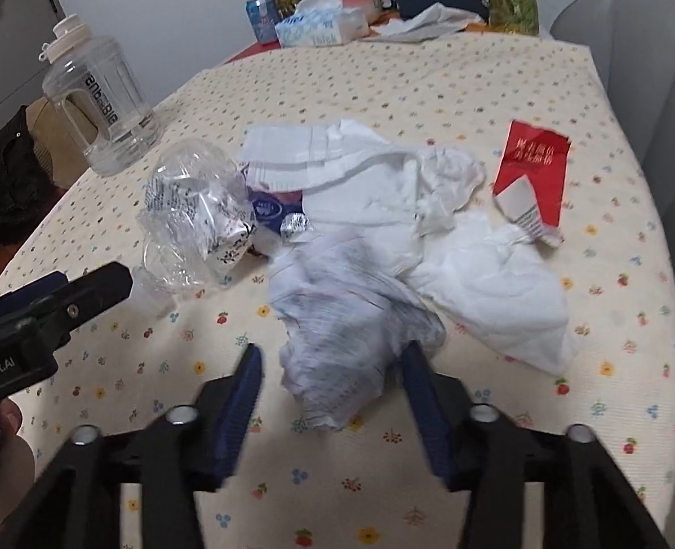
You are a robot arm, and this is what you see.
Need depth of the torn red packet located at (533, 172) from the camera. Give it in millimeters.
197 mm
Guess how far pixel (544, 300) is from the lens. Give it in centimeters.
13.0 cm
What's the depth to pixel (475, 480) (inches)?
2.5 in
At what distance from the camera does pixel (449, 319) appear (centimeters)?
15.8 cm
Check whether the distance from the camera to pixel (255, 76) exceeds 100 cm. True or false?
false
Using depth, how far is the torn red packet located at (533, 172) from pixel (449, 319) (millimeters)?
124 mm
